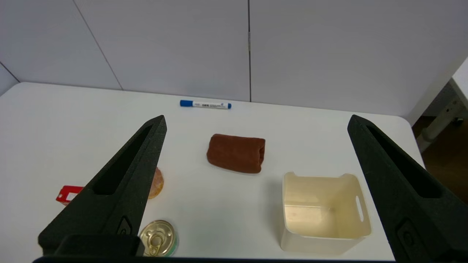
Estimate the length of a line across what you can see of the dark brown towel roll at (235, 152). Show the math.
Real size ≈ 7.4 cm
Opposite edges: (233, 170), (237, 136)
Apparent size = √((237 - 233)² + (170 - 136)²) = 34 px
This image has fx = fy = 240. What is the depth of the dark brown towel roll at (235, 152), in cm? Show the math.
Depth = focal length · real size / apparent size = 240 · 7.4 / 34 = 52.2 cm
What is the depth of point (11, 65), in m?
0.756
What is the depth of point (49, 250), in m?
0.059
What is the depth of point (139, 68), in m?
0.653
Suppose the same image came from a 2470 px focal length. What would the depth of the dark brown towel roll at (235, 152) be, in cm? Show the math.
Depth = focal length · real size / apparent size = 2470 · 7.4 / 34 = 537.6 cm
